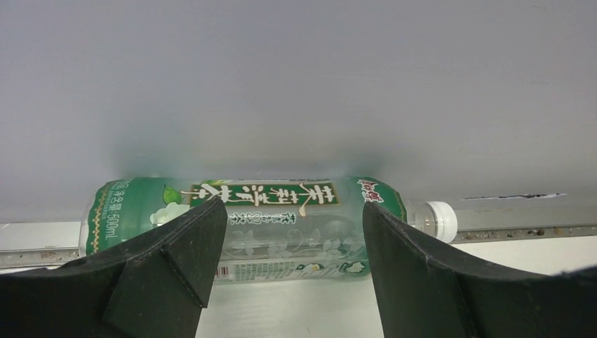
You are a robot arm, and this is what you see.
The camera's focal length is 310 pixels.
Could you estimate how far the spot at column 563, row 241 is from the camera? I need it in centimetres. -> 26.9
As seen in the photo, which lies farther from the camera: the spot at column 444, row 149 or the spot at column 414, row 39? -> spot at column 444, row 149
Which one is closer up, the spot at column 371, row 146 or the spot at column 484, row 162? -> spot at column 371, row 146
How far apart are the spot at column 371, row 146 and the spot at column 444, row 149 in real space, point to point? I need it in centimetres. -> 5.5
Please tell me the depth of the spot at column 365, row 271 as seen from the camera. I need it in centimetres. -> 18.5
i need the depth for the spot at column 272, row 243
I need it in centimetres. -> 16.8
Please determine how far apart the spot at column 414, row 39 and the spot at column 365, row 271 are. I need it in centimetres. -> 13.0
